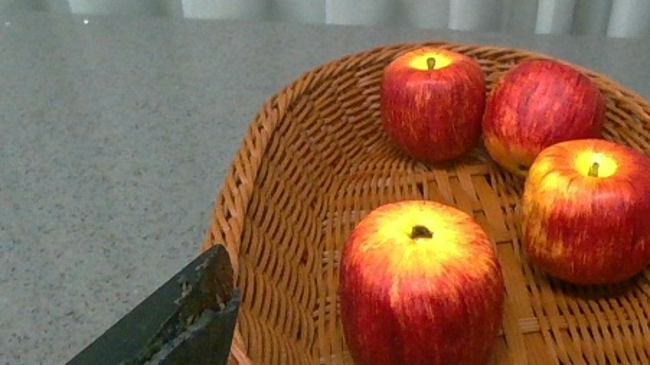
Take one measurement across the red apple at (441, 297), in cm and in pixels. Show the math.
Actual size ≈ 6.4 cm
Edge pixels: (339, 297), (502, 297)
Size in pixels = 502 - 339 = 163 px
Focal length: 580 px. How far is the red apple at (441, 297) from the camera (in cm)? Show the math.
Depth = focal length * actual size / size in pixels = 580 * 6.4 / 163 = 22.8 cm
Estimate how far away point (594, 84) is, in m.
0.342
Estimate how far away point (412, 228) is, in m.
0.229
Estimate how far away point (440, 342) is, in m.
0.212
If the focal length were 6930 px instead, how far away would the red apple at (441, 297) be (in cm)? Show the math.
Depth = focal length * actual size / size in pixels = 6930 * 6.4 / 163 = 272.1 cm
